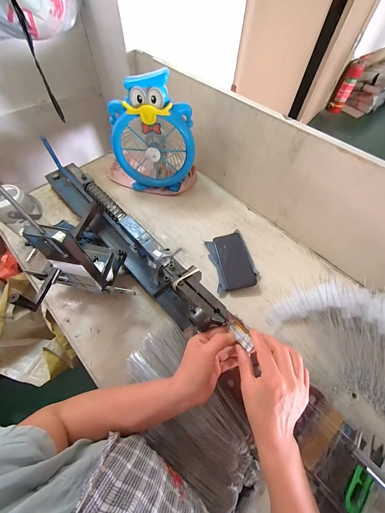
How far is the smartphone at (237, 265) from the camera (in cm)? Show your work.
Opposite edges: (228, 234), (243, 288)
Actual size parallel to the image plane ≈ 15.0 cm
Apparent size = √((243 − 228)² + (288 − 234)²) = 56 px
Focal length ≈ 220 px
Depth = focal length × actual size ÷ apparent size = 220 × 15.0 ÷ 56 = 58.9 cm
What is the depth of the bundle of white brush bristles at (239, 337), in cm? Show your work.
Opposite edges: (233, 321), (252, 351)
Actual size parallel to the image plane ≈ 5.8 cm
Apparent size = √((252 − 233)² + (351 − 321)²) = 36 px
Depth = focal length × actual size ÷ apparent size = 220 × 5.8 ÷ 36 = 35.4 cm
